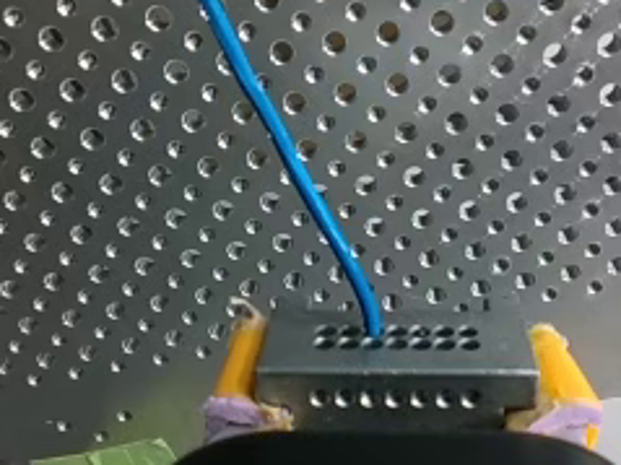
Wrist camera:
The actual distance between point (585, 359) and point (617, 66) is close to 5.6 inches.
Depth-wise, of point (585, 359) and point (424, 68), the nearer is point (424, 68).
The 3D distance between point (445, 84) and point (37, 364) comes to 8.9 inches.
